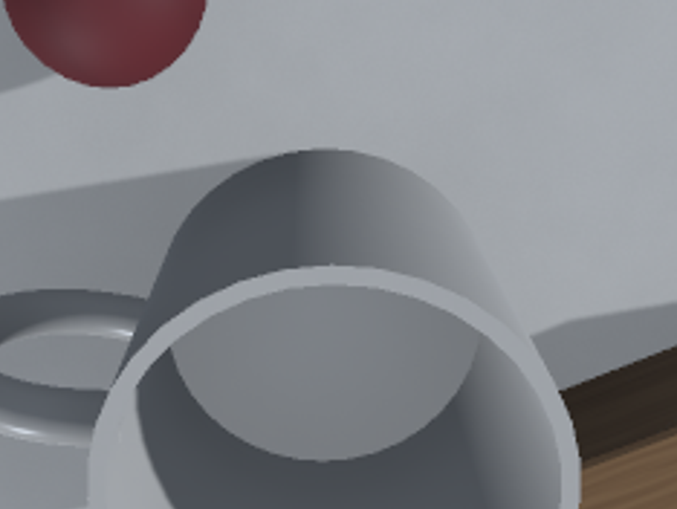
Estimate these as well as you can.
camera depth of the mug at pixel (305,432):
25.6 cm
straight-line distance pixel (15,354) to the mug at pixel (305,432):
7.3 cm
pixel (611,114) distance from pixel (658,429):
6.9 cm
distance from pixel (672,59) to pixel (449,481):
10.2 cm
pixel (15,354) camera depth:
25.2 cm
